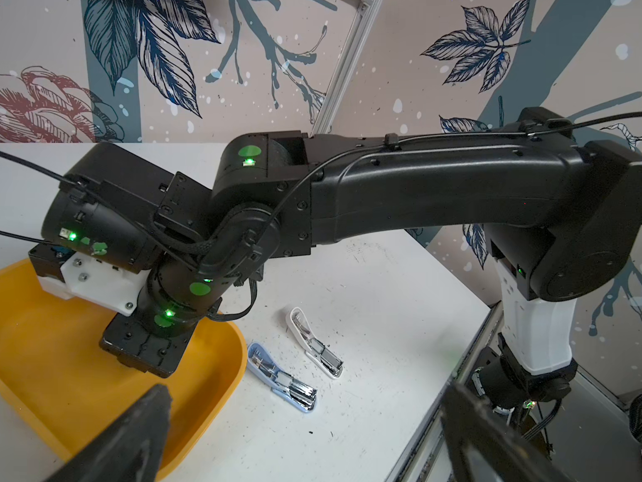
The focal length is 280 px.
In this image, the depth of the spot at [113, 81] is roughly 51.3 cm.
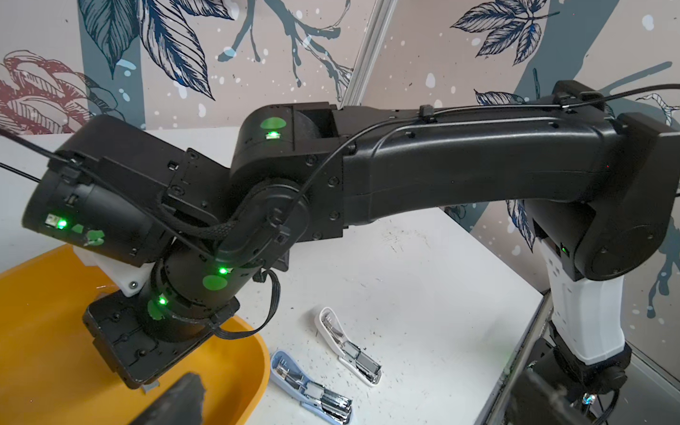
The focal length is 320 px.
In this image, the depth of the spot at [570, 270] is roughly 28.9 cm.
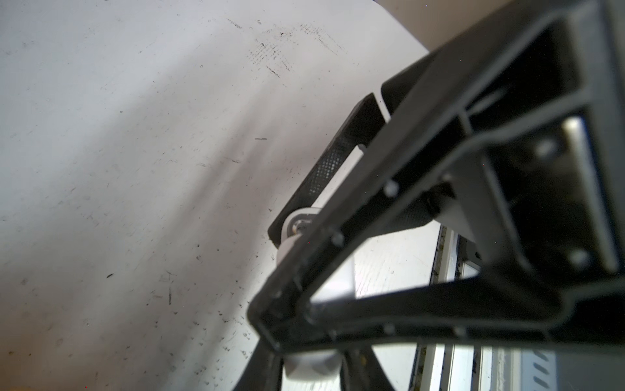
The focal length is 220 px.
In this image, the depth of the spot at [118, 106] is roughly 21.6 cm.
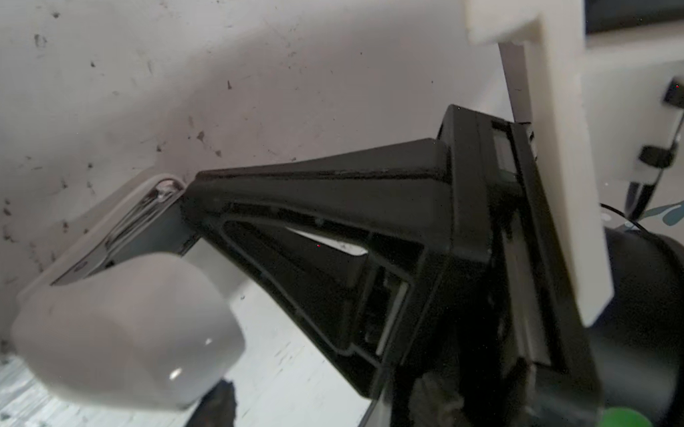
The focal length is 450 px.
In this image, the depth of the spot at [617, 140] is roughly 10.5 cm.
